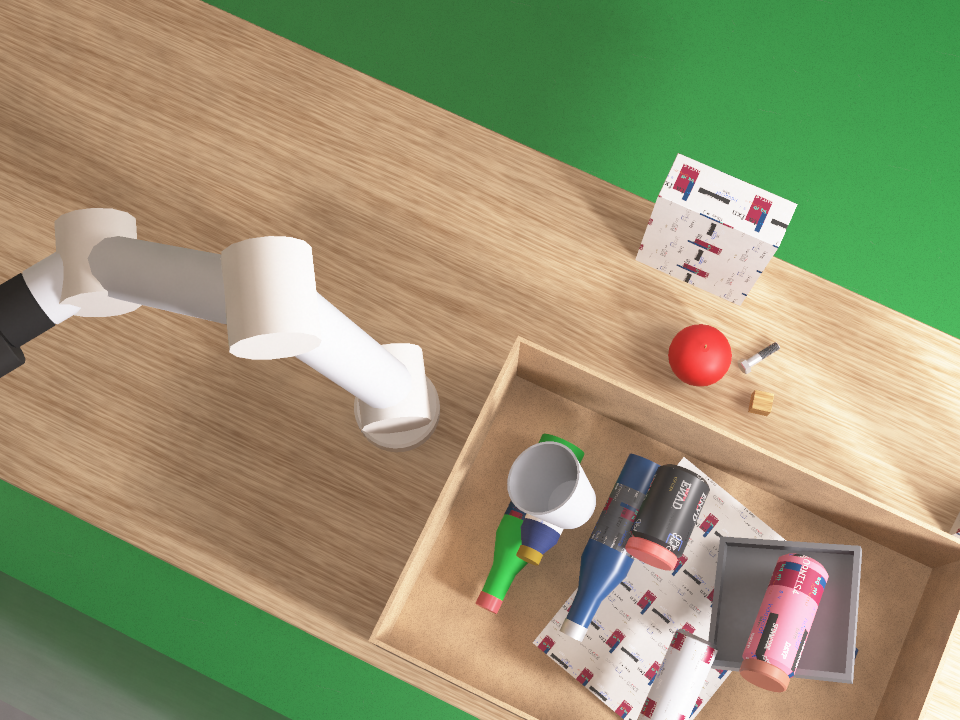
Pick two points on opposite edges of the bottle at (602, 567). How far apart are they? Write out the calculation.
True span ≈ 23.2 cm
Edges: (570, 636), (652, 461)
Span in pixels = sqrt((652 - 570)^2 + (636 - 461)^2) = 193 px
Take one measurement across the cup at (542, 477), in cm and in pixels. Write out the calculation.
True span ≈ 10.6 cm
Edges: (527, 448), (570, 528)
Span in pixels = sqrt((570 - 527)^2 + (528 - 448)^2) = 91 px
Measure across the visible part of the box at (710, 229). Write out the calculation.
True span ≈ 15.4 cm
Edges: (655, 205), (772, 256)
Span in pixels = sqrt((772 - 655)^2 + (256 - 205)^2) = 128 px
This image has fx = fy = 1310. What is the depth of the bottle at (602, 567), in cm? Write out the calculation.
Depth = focal length * true span / span in pixels = 1310 * 23.2 / 193 = 157.5 cm
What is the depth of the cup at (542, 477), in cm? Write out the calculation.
Depth = focal length * true span / span in pixels = 1310 * 10.6 / 91 = 152.6 cm
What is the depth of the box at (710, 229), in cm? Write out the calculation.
Depth = focal length * true span / span in pixels = 1310 * 15.4 / 128 = 157.6 cm
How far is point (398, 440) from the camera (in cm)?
168.7
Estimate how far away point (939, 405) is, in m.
1.738
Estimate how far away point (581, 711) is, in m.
1.633
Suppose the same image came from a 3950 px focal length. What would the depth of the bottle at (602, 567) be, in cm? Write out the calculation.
Depth = focal length * true span / span in pixels = 3950 * 23.2 / 193 = 474.8 cm
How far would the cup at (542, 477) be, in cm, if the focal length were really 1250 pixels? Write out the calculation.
Depth = focal length * true span / span in pixels = 1250 * 10.6 / 91 = 145.6 cm
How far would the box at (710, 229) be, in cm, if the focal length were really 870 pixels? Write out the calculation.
Depth = focal length * true span / span in pixels = 870 * 15.4 / 128 = 104.7 cm
